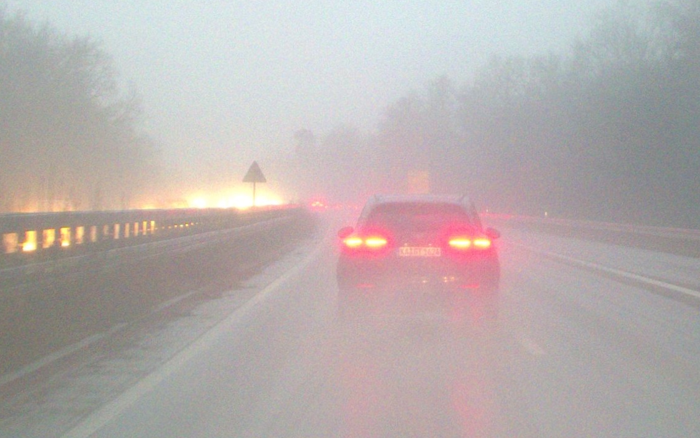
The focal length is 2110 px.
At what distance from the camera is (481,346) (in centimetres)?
2261

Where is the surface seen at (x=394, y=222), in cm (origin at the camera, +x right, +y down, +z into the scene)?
(48, 4, 2275)

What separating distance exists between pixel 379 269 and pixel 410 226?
57 cm

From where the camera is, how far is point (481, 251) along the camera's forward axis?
22613 mm

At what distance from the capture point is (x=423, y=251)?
895 inches

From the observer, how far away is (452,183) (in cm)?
2267

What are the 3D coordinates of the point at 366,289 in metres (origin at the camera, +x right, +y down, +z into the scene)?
(0.17, 0.75, 22.70)

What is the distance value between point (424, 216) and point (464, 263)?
674mm

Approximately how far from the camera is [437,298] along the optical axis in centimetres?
2271

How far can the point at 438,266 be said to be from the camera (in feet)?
74.4

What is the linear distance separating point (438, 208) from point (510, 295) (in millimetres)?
1219

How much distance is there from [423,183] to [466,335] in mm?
1690

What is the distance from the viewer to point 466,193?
74.6 ft

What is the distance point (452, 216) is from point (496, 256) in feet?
2.10

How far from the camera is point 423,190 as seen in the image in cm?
2268

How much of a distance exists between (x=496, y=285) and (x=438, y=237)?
2.67 ft

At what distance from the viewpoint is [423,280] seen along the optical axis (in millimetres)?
22705

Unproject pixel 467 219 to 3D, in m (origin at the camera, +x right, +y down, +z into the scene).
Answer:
(1.27, 0.01, 22.74)
